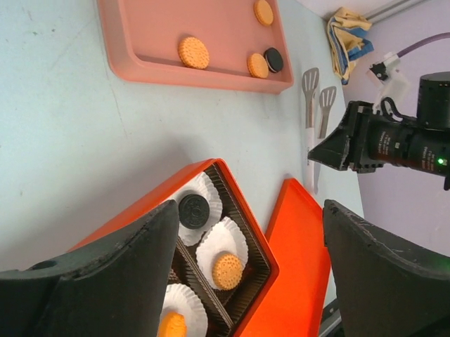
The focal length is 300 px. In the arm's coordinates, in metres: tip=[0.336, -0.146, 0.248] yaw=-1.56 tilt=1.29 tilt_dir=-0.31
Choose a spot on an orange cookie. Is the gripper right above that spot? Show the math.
Orange cookie: at (195, 56)
Going straight down, the gripper lands at: (80, 229)
Gap right in the picture ≈ 0.104 m
Gap up in the picture ≈ 0.240 m
Picture right, in the arm's axes = (cos(yaw), sin(yaw)) = (cos(-1.56), sin(-1.56)) = (0.011, -1.000)
Picture up, in the arm's axes = (-sin(yaw), cos(yaw)) = (1.000, 0.011)
Move = gap right · picture right + gap up · picture up = 0.104 · (0.011, -1.000) + 0.240 · (1.000, 0.011) = (0.241, -0.101) m
Goal = tip + move = (0.336, -0.146) + (0.241, -0.101) = (0.577, -0.247) m
Length of the move = √(0.241² + (-0.101)²) = 0.261 m
Lined up (within 0.02 m)? 0.261 ≥ 0.02, so no
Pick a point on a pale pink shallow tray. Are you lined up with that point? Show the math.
Pale pink shallow tray: at (147, 24)
Going straight down, the gripper lands at: (80, 229)
Gap right in the picture ≈ 0.038 m
Gap up in the picture ≈ 0.259 m
Picture right, in the arm's axes = (cos(yaw), sin(yaw)) = (cos(-1.56), sin(-1.56)) = (0.011, -1.000)
Picture up, in the arm's axes = (-sin(yaw), cos(yaw)) = (1.000, 0.011)
Move = gap right · picture right + gap up · picture up = 0.038 · (0.011, -1.000) + 0.259 · (1.000, 0.011) = (0.259, -0.035) m
Goal = tip + move = (0.336, -0.146) + (0.259, -0.035) = (0.595, -0.181) m
Length of the move = √(0.259² + (-0.035)²) = 0.261 m
Lined up (within 0.02 m)? 0.261 ≥ 0.02, so no
